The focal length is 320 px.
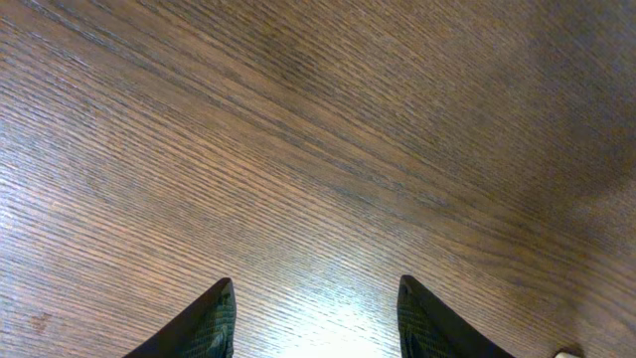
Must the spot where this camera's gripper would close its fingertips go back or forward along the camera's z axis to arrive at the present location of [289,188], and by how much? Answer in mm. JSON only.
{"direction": "forward", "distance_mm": 46}

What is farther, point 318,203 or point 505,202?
point 505,202

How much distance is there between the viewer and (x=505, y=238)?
17.2 cm

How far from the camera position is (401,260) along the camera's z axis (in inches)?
6.37

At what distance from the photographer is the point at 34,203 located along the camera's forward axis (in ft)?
0.402

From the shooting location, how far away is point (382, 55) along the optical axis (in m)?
0.135

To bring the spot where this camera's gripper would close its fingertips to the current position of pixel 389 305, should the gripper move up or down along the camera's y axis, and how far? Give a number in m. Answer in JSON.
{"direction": "down", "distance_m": 0.032}

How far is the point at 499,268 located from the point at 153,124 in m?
0.185

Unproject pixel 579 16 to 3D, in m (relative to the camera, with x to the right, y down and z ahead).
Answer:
(0.121, -0.076, 0.148)

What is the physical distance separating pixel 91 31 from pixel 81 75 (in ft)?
0.052

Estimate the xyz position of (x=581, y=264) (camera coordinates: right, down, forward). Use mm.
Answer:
(154, 49, 187)

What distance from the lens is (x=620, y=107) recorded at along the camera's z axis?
16.6cm

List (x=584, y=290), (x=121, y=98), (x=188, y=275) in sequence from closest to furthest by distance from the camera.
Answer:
(x=121, y=98) → (x=188, y=275) → (x=584, y=290)

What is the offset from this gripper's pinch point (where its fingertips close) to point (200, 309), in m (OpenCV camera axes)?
(-0.026, -0.004, -0.023)

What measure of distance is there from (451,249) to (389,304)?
0.043 meters

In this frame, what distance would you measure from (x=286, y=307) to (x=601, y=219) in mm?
183

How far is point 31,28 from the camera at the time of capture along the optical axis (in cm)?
10.9

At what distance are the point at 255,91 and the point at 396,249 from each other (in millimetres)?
99

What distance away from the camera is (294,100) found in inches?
5.22

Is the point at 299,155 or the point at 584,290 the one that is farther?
the point at 584,290

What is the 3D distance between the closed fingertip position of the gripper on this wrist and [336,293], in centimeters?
6.8

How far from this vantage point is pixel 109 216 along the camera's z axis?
0.424 feet

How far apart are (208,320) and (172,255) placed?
76 millimetres

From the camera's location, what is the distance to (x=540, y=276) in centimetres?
18.4

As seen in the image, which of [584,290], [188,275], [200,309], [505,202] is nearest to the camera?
[200,309]

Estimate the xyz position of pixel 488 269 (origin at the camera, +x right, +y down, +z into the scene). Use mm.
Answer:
(92, 49, 175)

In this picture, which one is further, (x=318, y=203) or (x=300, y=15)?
(x=318, y=203)
